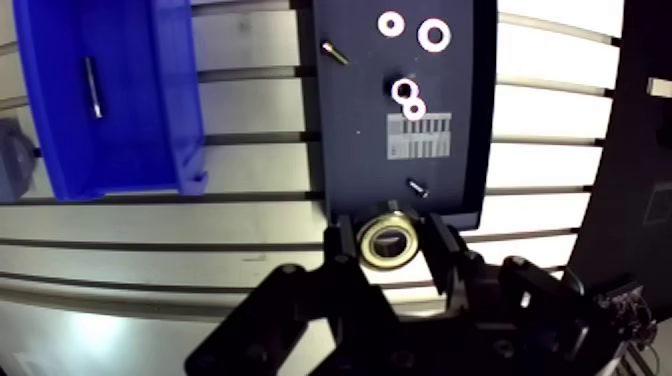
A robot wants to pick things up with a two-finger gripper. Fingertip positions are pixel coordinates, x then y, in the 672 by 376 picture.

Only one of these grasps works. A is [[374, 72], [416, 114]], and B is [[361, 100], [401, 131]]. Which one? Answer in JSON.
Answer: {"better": "A", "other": "misses"}

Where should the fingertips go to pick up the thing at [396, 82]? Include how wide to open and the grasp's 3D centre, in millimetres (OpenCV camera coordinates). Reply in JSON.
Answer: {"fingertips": [[384, 110], [417, 67]], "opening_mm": 40, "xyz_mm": [57, -73, 265]}

